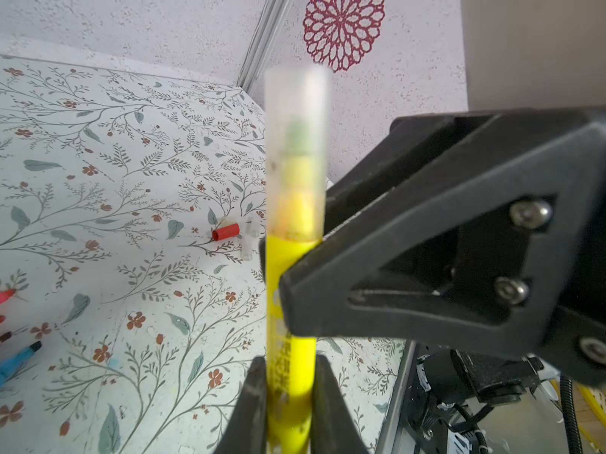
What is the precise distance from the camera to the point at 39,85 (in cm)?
35.2

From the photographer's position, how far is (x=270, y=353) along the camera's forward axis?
0.070 metres

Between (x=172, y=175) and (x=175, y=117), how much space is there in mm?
162

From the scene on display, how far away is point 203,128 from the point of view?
51.2 cm

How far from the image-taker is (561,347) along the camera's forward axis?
7.7cm

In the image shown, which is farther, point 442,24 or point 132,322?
point 442,24

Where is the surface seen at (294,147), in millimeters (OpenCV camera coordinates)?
(-2, -16, 53)

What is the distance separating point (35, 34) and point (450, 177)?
637 mm

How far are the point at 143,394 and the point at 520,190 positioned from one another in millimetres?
287

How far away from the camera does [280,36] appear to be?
689 millimetres

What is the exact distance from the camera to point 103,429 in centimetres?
19.3

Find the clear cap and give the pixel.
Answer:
[298, 137]

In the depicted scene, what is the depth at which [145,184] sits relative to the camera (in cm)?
35.2

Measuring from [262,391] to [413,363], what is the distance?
43.8 cm

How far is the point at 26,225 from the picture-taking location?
0.243 m

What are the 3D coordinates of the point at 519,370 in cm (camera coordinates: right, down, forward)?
(25.1, 15.7, 31.1)

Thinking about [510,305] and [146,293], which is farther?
[146,293]

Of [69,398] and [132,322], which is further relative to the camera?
[132,322]
